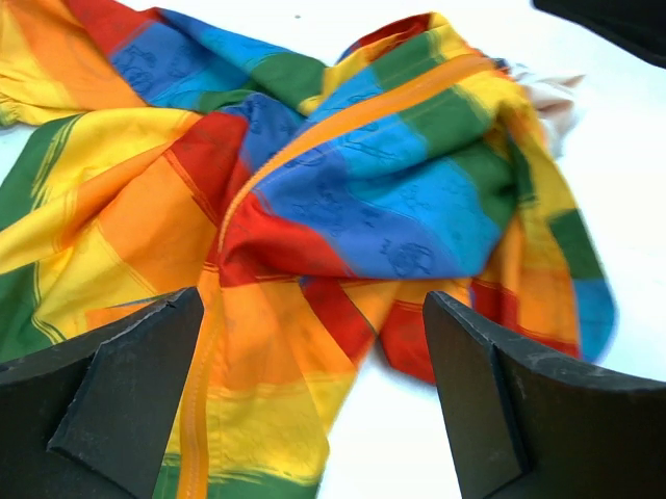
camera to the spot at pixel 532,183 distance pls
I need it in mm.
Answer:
289
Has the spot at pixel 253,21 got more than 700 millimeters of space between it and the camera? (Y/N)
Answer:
N
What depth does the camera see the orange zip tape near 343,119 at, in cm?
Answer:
24
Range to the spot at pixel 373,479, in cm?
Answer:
26
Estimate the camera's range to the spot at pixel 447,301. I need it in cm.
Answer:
13
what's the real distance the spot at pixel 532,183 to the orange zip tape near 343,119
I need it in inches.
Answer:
6
